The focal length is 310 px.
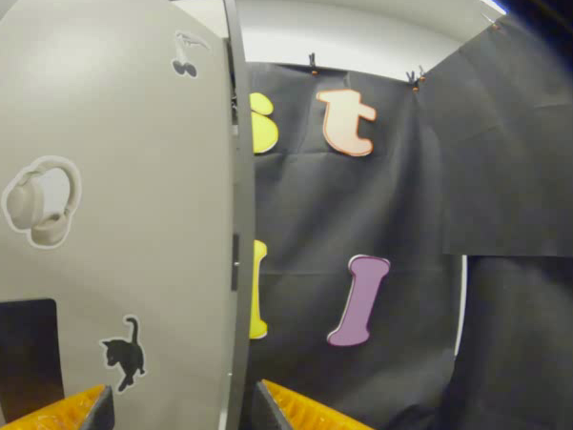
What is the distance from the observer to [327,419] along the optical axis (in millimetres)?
95

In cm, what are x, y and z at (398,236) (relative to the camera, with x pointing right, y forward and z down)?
(32.9, 84.8, 5.5)

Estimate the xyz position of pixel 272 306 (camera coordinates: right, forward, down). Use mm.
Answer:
(-31, 793, 276)

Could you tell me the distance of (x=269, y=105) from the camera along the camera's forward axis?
2.978 feet

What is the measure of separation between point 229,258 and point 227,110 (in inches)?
6.60

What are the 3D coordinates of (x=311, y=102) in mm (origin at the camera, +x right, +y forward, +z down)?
(105, 915, -400)

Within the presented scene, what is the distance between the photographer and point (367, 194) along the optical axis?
2.831 ft

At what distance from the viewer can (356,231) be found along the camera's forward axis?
0.84m

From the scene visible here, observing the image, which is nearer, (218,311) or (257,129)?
(218,311)

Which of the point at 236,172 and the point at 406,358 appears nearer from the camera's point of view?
the point at 236,172

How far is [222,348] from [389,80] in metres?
1.09

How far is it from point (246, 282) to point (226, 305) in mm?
31

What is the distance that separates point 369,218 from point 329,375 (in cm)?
51.2

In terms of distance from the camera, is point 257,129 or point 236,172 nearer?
point 236,172

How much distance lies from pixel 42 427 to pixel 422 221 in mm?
947

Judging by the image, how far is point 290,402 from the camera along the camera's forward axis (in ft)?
0.36

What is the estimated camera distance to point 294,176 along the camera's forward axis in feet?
2.83

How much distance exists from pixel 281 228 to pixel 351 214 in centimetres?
20.3

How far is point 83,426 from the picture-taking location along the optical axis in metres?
0.07

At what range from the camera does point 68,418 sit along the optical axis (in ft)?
0.23

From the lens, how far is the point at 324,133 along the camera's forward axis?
89.0cm
